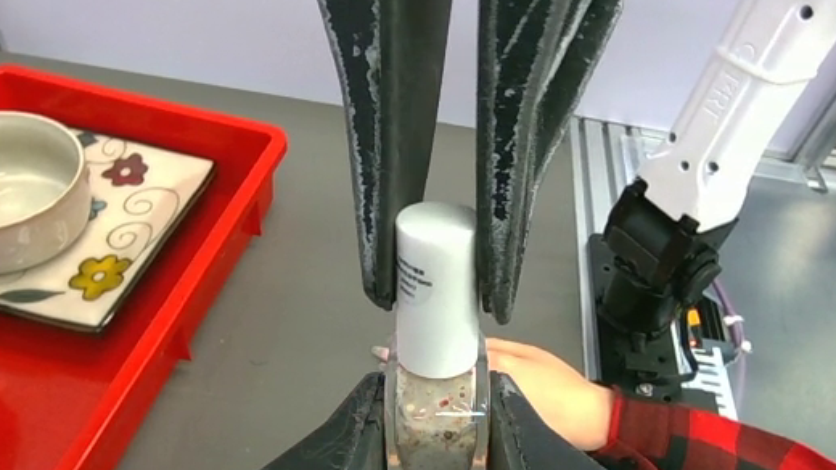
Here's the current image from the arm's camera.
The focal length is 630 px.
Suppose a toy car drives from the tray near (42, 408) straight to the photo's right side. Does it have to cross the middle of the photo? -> yes
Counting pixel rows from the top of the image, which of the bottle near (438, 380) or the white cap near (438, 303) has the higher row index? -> the bottle
